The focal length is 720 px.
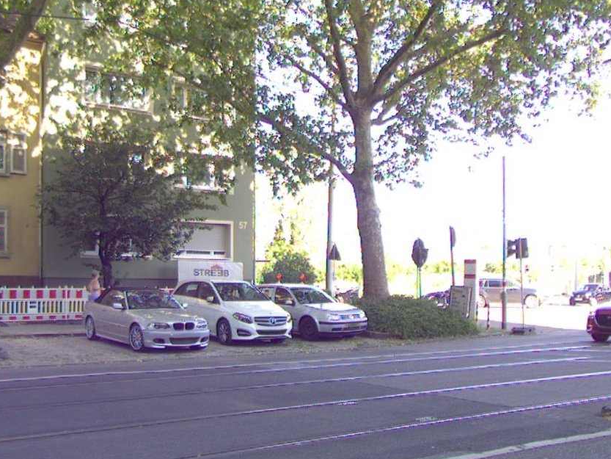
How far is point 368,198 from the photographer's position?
23183 mm

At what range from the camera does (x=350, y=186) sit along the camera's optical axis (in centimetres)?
2354

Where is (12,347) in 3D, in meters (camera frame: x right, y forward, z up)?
(-6.14, 14.42, -2.36)

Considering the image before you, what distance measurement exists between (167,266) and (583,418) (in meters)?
24.0

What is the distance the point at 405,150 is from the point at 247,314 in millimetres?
11515

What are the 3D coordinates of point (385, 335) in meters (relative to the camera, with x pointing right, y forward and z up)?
(2.09, 19.51, -2.72)

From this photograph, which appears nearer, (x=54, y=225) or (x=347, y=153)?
(x=347, y=153)

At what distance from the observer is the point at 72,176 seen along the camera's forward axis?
24.1 metres

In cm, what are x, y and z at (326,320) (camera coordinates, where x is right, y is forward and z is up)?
(52, 1893, -229)

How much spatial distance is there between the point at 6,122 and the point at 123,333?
14.2 m

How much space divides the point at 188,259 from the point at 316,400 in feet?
72.2

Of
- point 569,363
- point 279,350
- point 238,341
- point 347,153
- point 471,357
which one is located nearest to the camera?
point 569,363

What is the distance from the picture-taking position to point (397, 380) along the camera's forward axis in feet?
33.4

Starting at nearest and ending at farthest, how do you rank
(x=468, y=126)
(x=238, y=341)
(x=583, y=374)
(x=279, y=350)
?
(x=583, y=374) → (x=279, y=350) → (x=238, y=341) → (x=468, y=126)

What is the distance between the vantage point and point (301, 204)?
65331mm

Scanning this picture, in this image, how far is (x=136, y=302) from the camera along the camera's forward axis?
18.2 metres

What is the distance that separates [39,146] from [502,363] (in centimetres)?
2067

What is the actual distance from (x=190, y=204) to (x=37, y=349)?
56.2 ft

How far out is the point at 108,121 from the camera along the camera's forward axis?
2865 cm

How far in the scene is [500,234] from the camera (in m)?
25.3

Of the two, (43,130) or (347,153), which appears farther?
(43,130)

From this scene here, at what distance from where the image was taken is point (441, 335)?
1973 cm
